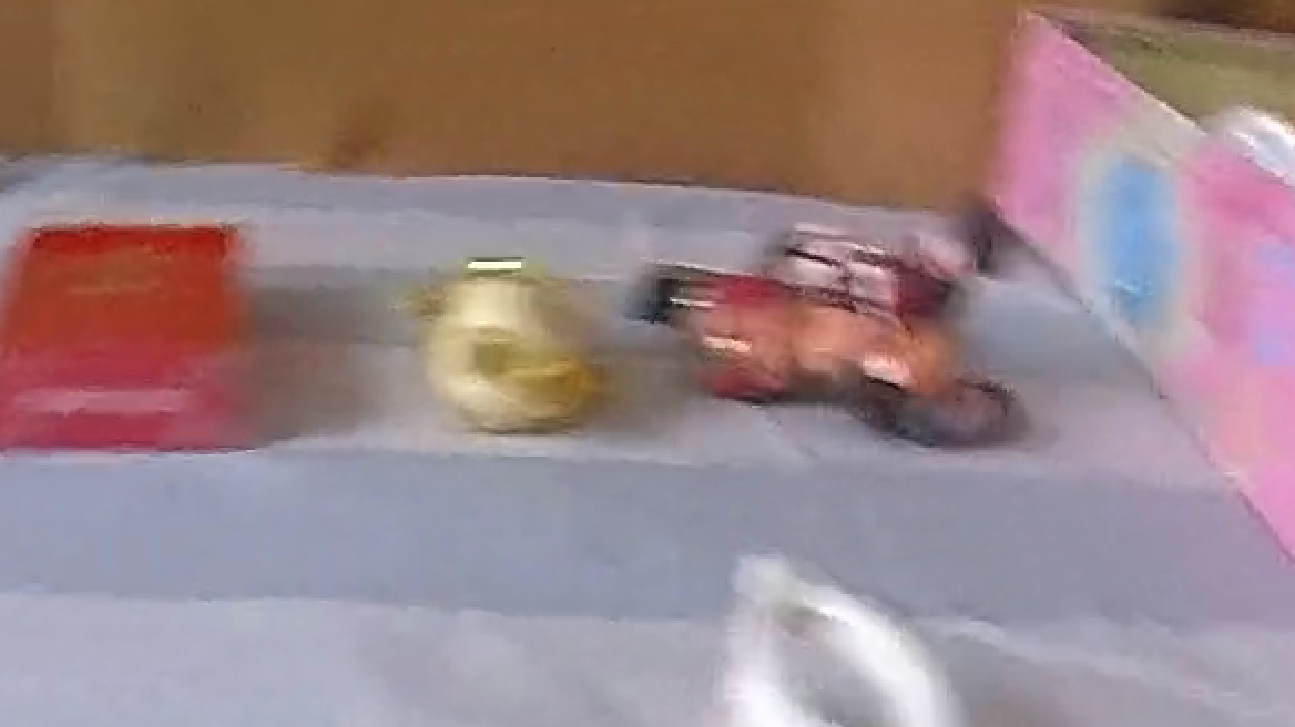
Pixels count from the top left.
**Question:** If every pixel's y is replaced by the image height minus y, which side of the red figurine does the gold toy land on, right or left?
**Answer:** Left.

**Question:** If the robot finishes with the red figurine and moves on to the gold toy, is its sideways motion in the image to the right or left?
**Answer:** Left.

